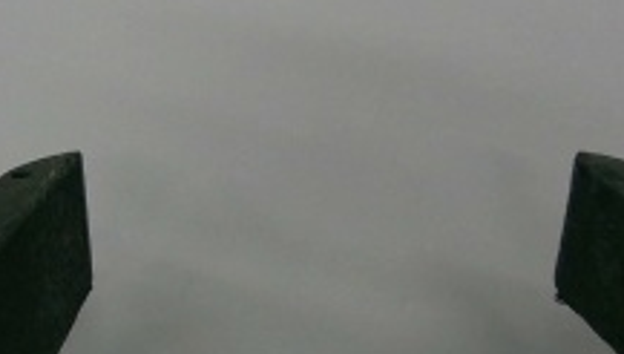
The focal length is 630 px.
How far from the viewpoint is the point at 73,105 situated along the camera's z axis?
0.13 meters

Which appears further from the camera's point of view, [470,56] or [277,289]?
[470,56]

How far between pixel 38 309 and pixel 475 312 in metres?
0.07

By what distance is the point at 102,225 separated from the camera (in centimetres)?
11.6

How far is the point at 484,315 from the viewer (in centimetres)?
11.5

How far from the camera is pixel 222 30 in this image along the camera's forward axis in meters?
0.15

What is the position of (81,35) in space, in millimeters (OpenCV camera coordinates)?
(-54, -33, 141)

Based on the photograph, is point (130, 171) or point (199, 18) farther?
point (199, 18)

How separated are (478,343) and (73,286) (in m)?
0.07

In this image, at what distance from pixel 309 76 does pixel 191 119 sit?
1.13 inches

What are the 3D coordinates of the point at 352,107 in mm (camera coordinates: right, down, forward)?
(9, -15, 138)

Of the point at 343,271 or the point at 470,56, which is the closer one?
the point at 343,271

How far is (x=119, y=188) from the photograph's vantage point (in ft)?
0.40

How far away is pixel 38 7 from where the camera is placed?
14.5 centimetres

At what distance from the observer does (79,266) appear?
0.10 meters

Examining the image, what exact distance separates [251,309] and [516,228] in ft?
0.18

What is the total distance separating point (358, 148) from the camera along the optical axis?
13.2cm

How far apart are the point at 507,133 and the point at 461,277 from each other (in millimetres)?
37

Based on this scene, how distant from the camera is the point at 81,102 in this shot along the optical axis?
0.13 metres

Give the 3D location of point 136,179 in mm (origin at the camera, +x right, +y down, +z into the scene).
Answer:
(-35, 1, 122)

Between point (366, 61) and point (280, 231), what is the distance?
4.9 cm
